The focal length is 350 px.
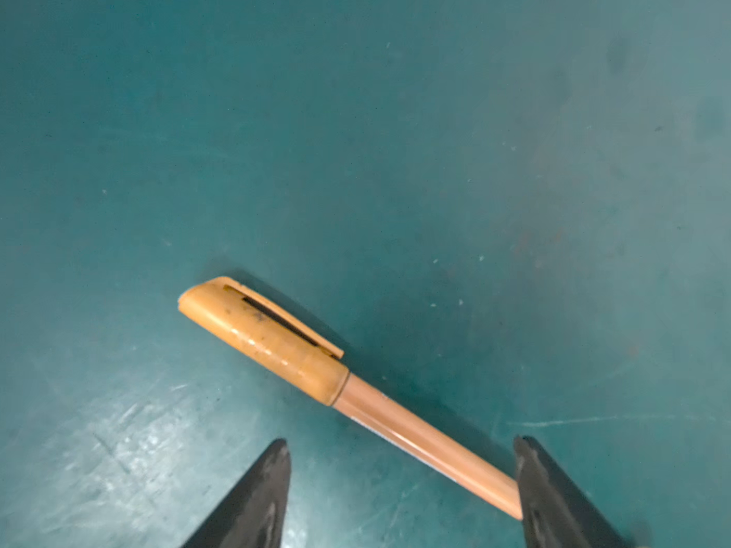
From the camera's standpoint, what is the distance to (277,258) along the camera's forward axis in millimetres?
133

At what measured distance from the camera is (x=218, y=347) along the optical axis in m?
0.13

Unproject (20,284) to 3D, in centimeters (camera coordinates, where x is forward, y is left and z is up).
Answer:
(12.8, 11.3, -0.3)

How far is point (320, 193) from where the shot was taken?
135 millimetres

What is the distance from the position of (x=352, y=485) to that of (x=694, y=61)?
231 mm

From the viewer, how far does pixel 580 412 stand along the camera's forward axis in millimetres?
134

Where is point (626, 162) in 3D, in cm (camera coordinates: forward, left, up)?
(14.3, -11.6, 4.6)

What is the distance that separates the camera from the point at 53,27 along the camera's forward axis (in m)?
0.13

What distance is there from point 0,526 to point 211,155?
0.420ft

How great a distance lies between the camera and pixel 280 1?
0.14 meters

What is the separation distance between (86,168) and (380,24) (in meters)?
0.12

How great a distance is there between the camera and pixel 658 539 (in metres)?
0.13

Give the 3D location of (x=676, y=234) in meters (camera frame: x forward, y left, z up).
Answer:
(0.142, -0.138, 0.017)

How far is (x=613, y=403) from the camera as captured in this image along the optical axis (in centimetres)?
13.5

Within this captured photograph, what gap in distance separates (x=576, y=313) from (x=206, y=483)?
150 millimetres

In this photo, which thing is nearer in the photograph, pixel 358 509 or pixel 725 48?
pixel 358 509

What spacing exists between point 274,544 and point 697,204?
0.20 metres

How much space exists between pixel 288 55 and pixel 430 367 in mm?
125

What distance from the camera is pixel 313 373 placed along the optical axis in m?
0.12

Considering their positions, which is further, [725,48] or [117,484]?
[725,48]
